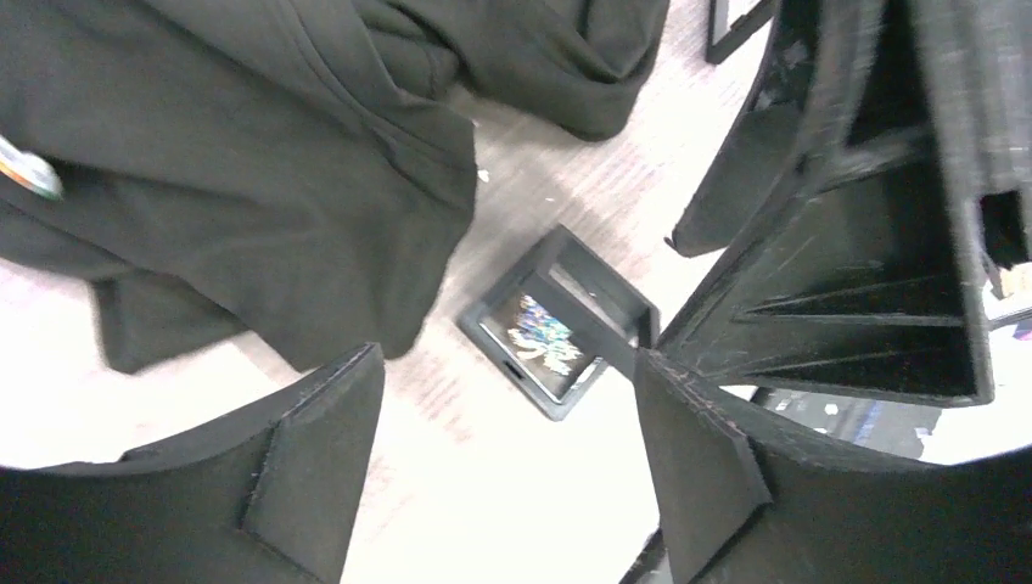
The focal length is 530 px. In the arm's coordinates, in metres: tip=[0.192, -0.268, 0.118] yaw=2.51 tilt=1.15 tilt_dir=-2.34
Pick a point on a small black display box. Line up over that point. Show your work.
Small black display box: pixel (585, 335)
Where the gripper would land: (442, 386)
Error right in the picture ≈ 0.051 m
Error up in the picture ≈ 0.019 m
Picture right, in the arm's axes = (cos(yaw), sin(yaw)) = (cos(2.51), sin(2.51)) = (-0.807, 0.590)
Picture up, in the arm's axes = (-sin(yaw), cos(yaw)) = (-0.590, -0.807)
Move = error right × picture right + error up × picture up = 0.051 × (-0.807, 0.590) + 0.019 × (-0.590, -0.807) = (-0.052, 0.015) m
Target = tip + move = (0.192, -0.268) + (-0.052, 0.015) = (0.140, -0.253) m
Distance to move = √((-0.052)² + 0.015²) = 0.054 m
Lined up to begin with (within 0.02 m)? 0.054 ≥ 0.02, so no
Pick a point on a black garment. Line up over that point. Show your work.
Black garment: pixel (237, 127)
Where the gripper would land: (442, 386)
Error right in the picture ≈ -0.087 m
Error up in the picture ≈ 0.084 m
Picture right, in the arm's axes = (cos(yaw), sin(yaw)) = (cos(2.51), sin(2.51)) = (-0.807, 0.590)
Picture up, in the arm's axes = (-sin(yaw), cos(yaw)) = (-0.590, -0.807)
Move = error right × picture right + error up × picture up = -0.087 × (-0.807, 0.590) + 0.084 × (-0.590, -0.807) = (0.021, -0.119) m
Target = tip + move = (0.192, -0.268) + (0.021, -0.119) = (0.213, -0.387) m
Distance to move = √(0.021² + (-0.119)²) = 0.121 m
Lined up to begin with (within 0.02 m)? 0.121 ≥ 0.02, so no
